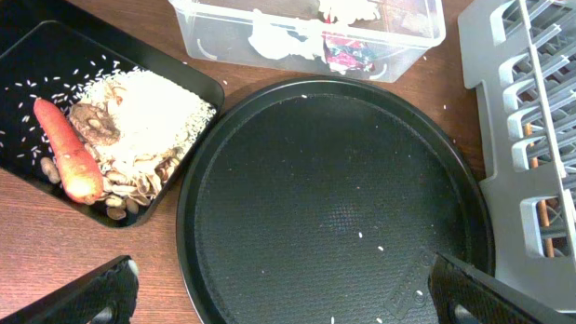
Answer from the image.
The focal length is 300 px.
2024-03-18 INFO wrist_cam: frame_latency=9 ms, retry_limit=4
Judge whether the carrot at column 69, row 151 lies more than 0.5 meters away from the camera. (yes/no)
No
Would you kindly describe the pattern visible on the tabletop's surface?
Brown wood grain.
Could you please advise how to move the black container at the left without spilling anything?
Keep it level and move slowly.
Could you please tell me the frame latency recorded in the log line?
9 ms
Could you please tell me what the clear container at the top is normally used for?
Holding or storing small items.
